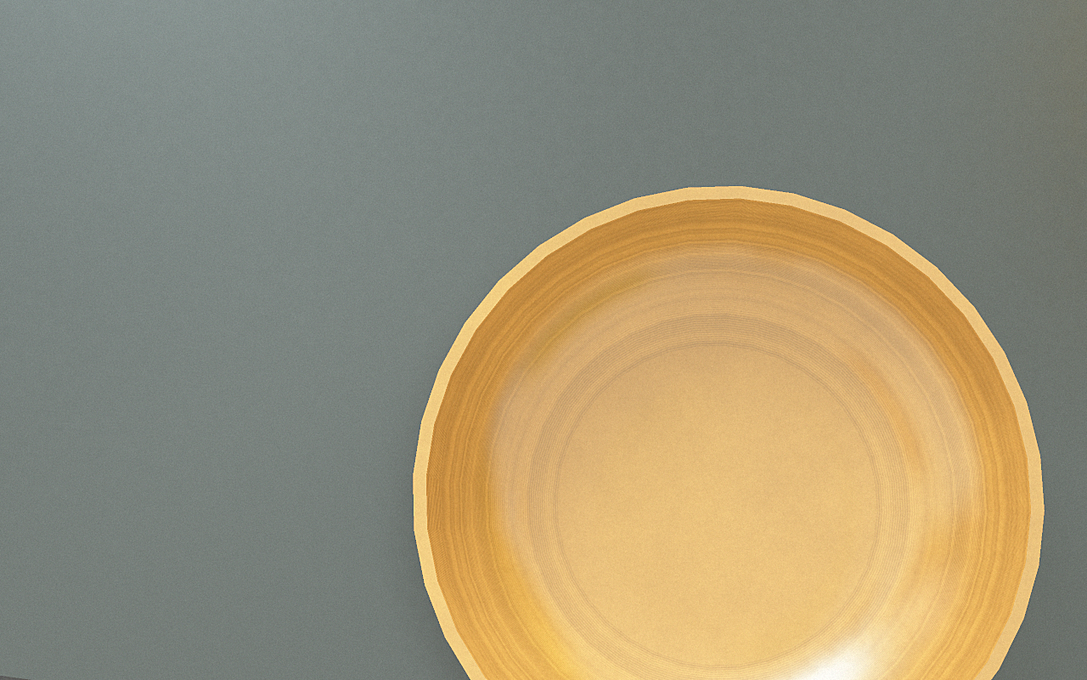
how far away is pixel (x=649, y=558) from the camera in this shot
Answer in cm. 46.1 centimetres
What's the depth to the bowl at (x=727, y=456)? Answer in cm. 46.4 centimetres
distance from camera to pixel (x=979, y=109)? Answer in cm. 48.3 centimetres
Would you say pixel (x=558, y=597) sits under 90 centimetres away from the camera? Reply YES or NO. YES
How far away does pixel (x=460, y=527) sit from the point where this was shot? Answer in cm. 44.6 centimetres
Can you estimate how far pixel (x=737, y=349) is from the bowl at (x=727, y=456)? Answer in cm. 2.7 centimetres
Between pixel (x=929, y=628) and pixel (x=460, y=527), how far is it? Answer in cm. 11.2 centimetres
